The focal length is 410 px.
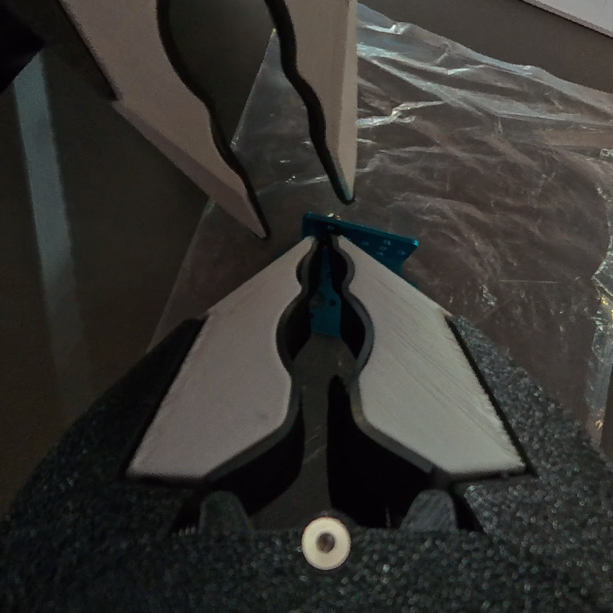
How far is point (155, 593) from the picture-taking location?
0.166 ft

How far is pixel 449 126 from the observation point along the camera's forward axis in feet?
0.57

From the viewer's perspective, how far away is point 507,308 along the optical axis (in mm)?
163

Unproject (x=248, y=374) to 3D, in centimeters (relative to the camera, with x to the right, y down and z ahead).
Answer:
(-1.1, 1.3, 8.3)

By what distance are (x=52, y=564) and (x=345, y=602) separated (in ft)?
0.12

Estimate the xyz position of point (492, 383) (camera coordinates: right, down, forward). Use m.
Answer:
(0.036, 0.014, 0.077)

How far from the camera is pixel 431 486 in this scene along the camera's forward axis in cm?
6.4

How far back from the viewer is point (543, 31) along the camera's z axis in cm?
18.2

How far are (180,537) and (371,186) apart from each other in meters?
0.15

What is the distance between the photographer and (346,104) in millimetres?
129

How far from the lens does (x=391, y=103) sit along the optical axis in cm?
17.5

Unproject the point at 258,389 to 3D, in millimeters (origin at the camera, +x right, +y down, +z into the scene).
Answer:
(-9, 15, 79)

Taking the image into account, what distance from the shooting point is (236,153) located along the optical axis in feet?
0.56

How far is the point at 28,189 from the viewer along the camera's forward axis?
0.547 feet
